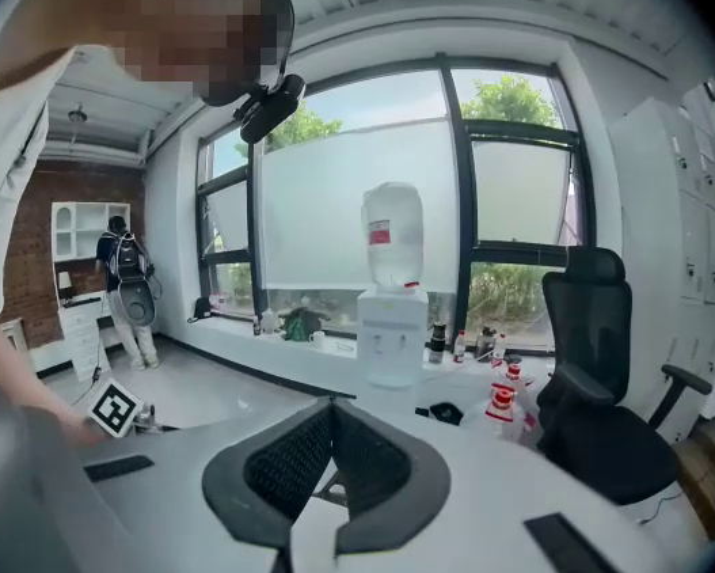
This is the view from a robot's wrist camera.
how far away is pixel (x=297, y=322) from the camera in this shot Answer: It's roughly 1.48 meters from the lens.
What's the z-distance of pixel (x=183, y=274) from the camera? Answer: Pixel (x=183, y=274) sits about 1.77 meters away.
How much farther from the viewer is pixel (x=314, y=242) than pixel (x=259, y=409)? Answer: By about 0.43 meters.
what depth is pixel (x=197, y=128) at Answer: It's roughly 1.55 meters from the lens.
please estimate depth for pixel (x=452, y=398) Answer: It's 1.08 meters away.
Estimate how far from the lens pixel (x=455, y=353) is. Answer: Its depth is about 1.12 meters.
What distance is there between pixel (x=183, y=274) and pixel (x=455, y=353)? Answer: It's about 2.60 meters.
